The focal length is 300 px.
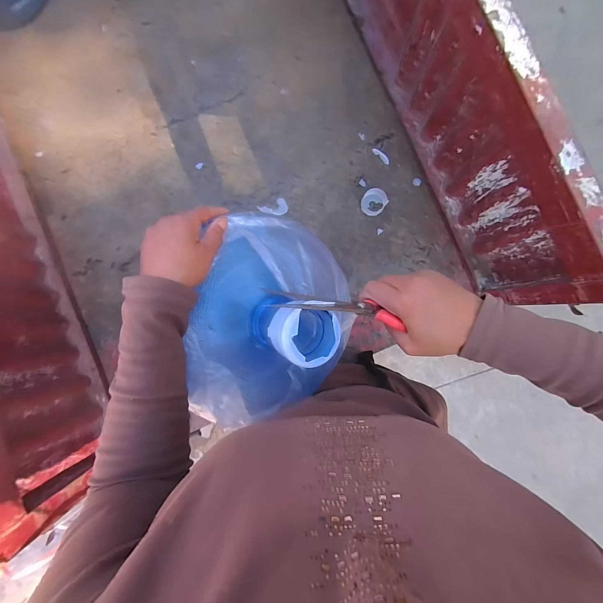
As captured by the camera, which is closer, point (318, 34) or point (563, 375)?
point (563, 375)

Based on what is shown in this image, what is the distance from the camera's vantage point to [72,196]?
75.1 centimetres

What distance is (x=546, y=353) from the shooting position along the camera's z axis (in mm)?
242

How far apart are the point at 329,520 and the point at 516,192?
58.0 cm

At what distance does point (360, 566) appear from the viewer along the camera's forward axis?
5.52 inches

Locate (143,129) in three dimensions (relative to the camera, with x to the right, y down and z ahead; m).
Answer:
(-0.400, -0.436, 0.748)

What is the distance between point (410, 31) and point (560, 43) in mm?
1133

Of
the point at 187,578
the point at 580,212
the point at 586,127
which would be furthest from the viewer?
the point at 586,127

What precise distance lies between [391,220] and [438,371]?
81.8cm

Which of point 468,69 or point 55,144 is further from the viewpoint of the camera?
point 55,144

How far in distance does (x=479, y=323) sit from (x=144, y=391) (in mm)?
311

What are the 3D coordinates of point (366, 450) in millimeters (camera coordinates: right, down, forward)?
(44, 100, 199)

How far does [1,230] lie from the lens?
64.3 centimetres

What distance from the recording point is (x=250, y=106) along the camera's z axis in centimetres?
73.9

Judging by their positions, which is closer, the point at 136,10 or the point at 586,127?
the point at 136,10

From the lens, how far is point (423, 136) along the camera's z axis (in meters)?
0.705

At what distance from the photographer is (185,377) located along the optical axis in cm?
31.6

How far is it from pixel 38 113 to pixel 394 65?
2.897ft

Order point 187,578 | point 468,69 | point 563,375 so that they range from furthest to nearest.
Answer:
point 468,69 > point 563,375 > point 187,578

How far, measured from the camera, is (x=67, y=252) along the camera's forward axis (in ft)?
2.451

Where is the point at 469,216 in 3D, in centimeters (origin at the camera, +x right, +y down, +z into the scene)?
(36.9, -18.6, 65.0)

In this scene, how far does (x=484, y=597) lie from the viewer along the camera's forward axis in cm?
13.2

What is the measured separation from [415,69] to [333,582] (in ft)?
2.752
